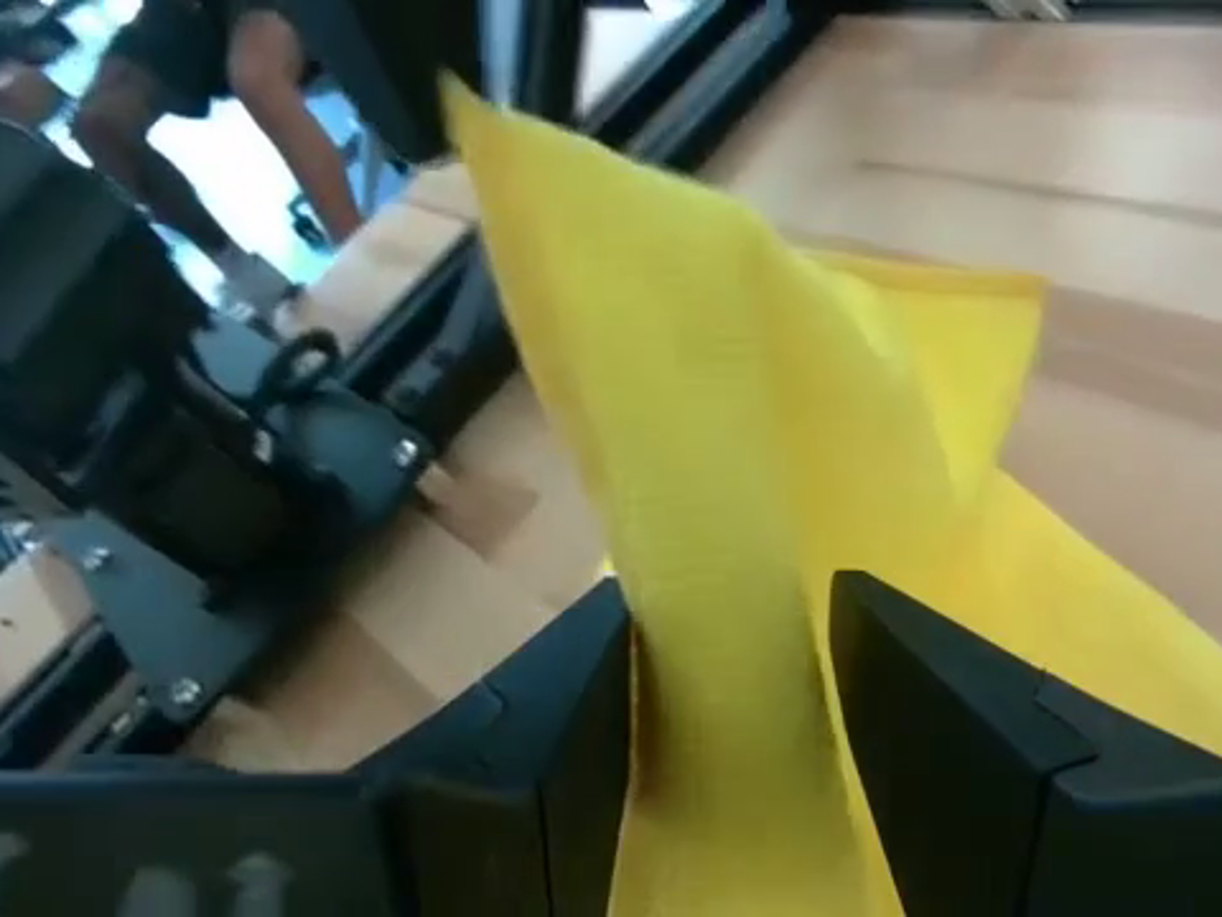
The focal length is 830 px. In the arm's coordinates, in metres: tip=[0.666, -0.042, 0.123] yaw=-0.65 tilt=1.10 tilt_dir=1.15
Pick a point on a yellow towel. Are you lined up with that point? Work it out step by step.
Yellow towel: pixel (681, 319)
Spot straight below the gripper: (728, 611)
Error right in the image ≈ 0.009 m, ignoring height (the point only appears left of the landing spot because of the viewpoint)
Error up in the image ≈ 0.018 m
Image right, in the arm's axes = (cos(yaw), sin(yaw)) = (cos(-0.65), sin(-0.65)) = (0.796, -0.605)
Image up, in the arm's axes = (-sin(yaw), cos(yaw)) = (0.605, 0.796)
Move = error right * image right + error up * image up = 0.009 * (0.796, -0.605) + 0.018 * (0.605, 0.796) = (0.018, 0.009) m
Target = tip + move = (0.666, -0.042) + (0.018, 0.009) = (0.684, -0.033) m
Distance to move = sqrt(0.018^2 + 0.009^2) = 0.02012 m
Lined up (within 0.02 m)? 0.02012 >= 0.02, so no
